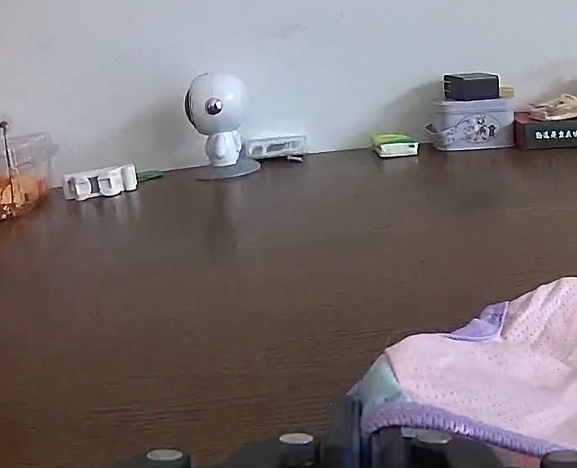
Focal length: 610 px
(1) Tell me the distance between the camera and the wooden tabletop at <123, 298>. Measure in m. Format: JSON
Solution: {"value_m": 0.427}
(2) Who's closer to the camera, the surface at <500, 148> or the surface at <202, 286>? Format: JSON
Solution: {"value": "surface at <202, 286>"}
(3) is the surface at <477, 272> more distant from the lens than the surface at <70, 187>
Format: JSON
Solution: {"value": false}
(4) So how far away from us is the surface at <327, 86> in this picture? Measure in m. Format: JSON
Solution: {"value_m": 0.812}
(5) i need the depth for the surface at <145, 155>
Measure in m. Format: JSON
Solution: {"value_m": 0.855}
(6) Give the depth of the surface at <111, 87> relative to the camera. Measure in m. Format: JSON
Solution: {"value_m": 0.829}
